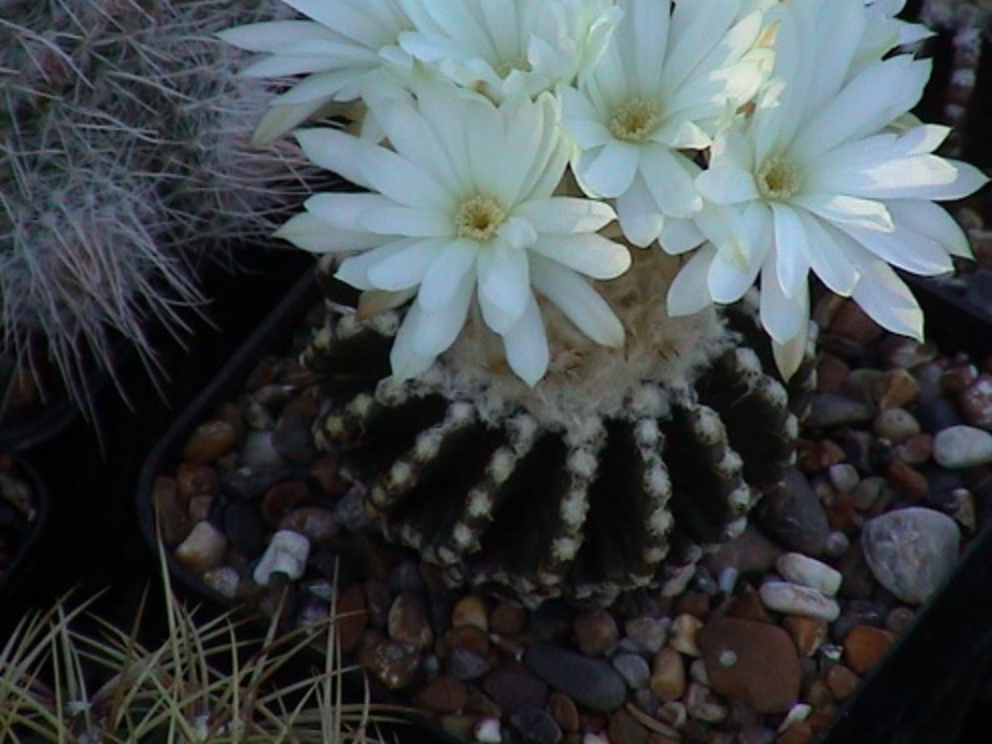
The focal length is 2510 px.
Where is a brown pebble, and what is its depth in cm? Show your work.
Position in the image: (751, 663)
Edges: (705, 627), (795, 697)
Size in the image = √((795 − 705)² + (697 − 627)²) = 114 px
Actual size ≈ 1.6 cm
Depth = focal length × actual size / size in the image = 2510 × 1.6 / 114 = 35.2 cm
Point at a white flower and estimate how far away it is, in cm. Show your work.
Position in the image: (825, 185)
Edges: (781, 369), (877, 9)
Size in the image = √((877 − 781)² + (369 − 9)²) = 373 px
Actual size ≈ 4.2 cm
Depth = focal length × actual size / size in the image = 2510 × 4.2 / 373 = 28.3 cm
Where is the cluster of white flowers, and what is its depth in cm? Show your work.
Position in the image: (603, 101)
Edges: (225, 35), (981, 179)
Size in the image = √((981 − 225)² + (179 − 35)²) = 770 px
Actual size ≈ 8.6 cm
Depth = focal length × actual size / size in the image = 2510 × 8.6 / 770 = 28.0 cm
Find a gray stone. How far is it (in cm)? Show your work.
Position in the image: (579, 677)
Edges: (527, 651), (623, 699)
Size in the image = √((623 − 527)² + (699 − 651)²) = 107 px
Actual size ≈ 1.5 cm
Depth = focal length × actual size / size in the image = 2510 × 1.5 / 107 = 35.2 cm
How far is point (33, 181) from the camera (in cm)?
33.9
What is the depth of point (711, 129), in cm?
27.6
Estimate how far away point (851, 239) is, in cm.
28.2
